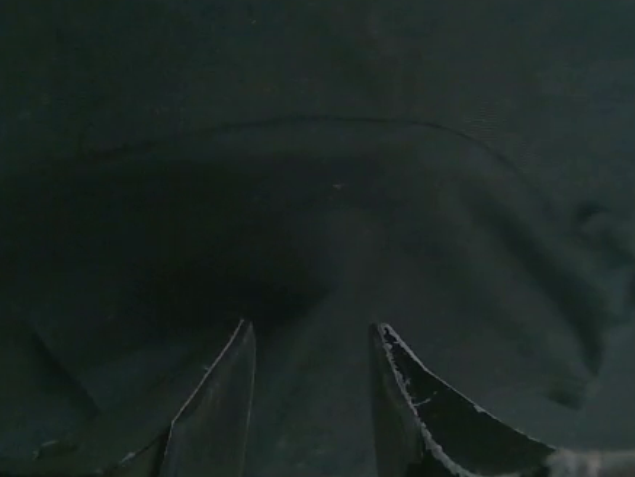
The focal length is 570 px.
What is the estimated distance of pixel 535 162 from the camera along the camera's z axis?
0.187 meters

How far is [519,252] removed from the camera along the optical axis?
202mm

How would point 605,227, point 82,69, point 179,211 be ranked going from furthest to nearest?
point 605,227 > point 179,211 > point 82,69

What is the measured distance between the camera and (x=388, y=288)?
0.183 meters

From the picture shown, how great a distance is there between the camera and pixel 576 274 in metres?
0.217

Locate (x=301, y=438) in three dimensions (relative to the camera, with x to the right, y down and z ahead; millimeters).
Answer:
(-5, 69, 195)

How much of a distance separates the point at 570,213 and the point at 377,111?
0.094 m

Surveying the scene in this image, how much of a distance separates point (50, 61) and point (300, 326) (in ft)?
0.324

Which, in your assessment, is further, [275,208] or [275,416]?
[275,416]

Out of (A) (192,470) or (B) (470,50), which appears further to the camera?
(B) (470,50)

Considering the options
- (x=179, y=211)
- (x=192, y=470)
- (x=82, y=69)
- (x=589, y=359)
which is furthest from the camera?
(x=589, y=359)

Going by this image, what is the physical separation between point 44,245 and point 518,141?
0.140m

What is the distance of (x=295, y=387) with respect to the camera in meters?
0.185

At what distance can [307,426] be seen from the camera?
194 millimetres

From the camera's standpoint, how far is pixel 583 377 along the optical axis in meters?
0.242

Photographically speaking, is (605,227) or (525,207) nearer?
(525,207)

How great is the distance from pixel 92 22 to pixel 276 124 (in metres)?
0.047

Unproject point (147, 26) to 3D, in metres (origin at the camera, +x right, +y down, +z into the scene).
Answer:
(-0.037, -0.045, 0.123)

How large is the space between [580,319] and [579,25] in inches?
4.67

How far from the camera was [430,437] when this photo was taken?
76mm

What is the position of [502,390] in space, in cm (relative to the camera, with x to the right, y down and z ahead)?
(7.4, 6.1, 22.5)

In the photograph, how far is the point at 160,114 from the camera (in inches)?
5.19

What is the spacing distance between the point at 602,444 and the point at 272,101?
0.773 feet
